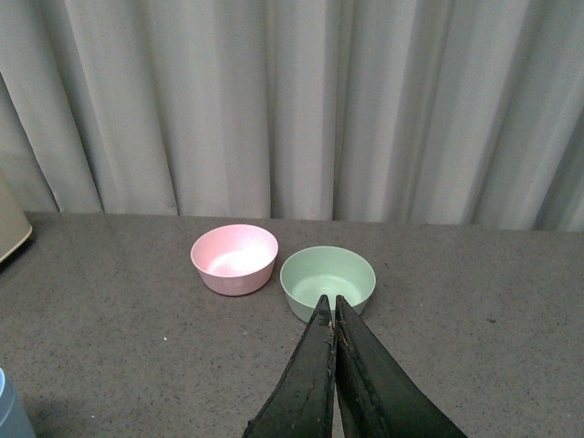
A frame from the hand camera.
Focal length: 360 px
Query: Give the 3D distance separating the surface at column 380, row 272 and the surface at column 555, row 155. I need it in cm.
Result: about 34.0 cm
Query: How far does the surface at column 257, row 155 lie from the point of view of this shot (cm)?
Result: about 59.6 cm
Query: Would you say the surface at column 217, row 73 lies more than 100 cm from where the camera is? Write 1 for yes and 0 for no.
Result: 0
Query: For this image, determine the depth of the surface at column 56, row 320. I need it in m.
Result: about 0.451 m
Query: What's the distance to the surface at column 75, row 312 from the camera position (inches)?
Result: about 18.2 in
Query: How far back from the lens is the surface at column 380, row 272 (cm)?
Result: about 52.9 cm
